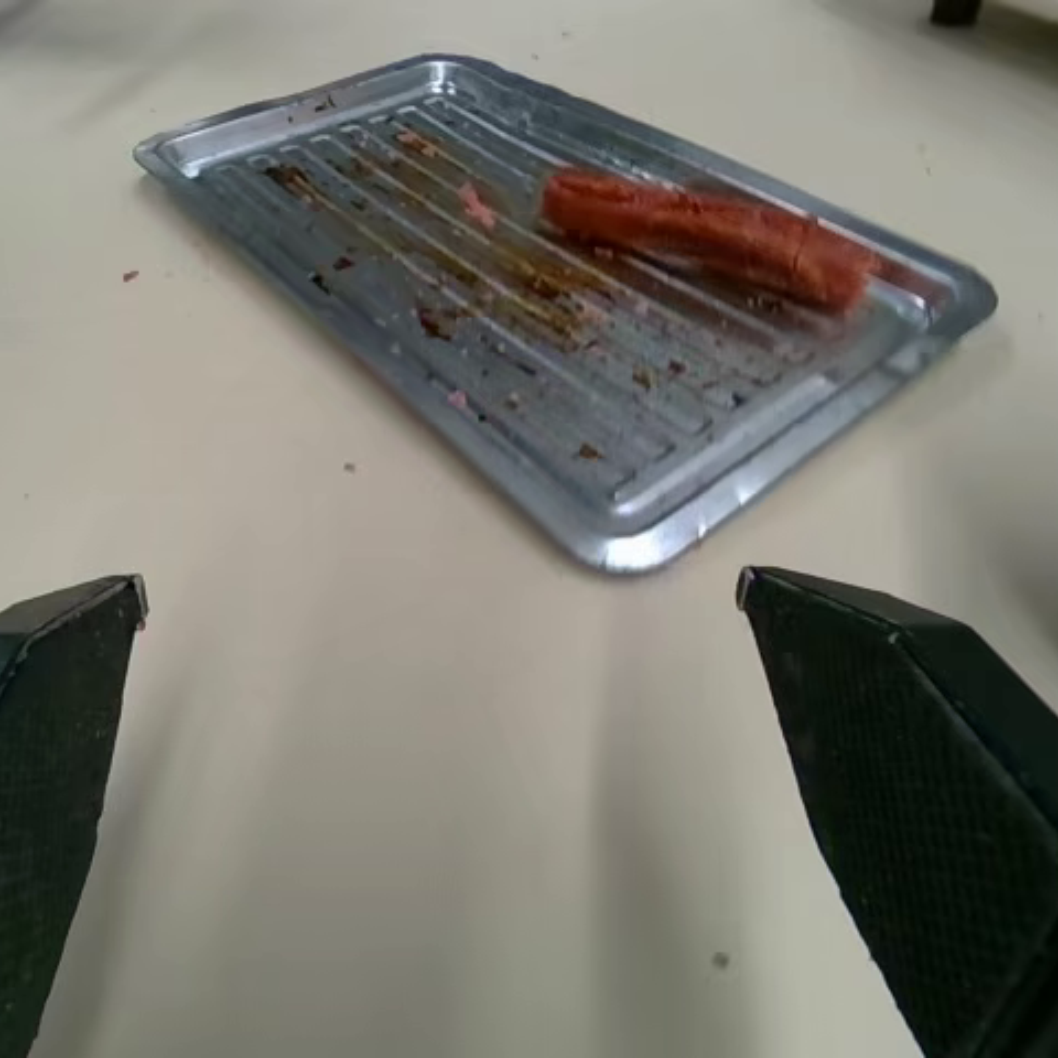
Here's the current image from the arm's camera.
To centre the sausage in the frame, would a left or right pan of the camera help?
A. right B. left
A
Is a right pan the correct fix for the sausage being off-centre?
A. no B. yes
B
